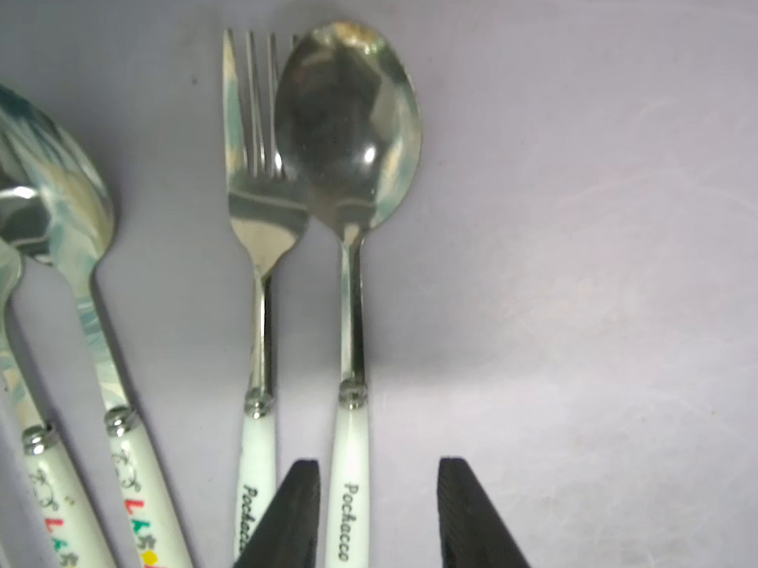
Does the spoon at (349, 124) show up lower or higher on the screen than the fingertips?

higher

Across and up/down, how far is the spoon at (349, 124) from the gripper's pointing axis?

left by 0.6 centimetres / up by 6.6 centimetres

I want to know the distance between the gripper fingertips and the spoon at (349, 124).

7.5 centimetres

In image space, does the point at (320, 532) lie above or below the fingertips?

below

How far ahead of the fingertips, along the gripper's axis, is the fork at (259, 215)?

4.6 centimetres

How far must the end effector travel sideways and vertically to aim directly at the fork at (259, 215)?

left by 3.3 centimetres / up by 4.0 centimetres

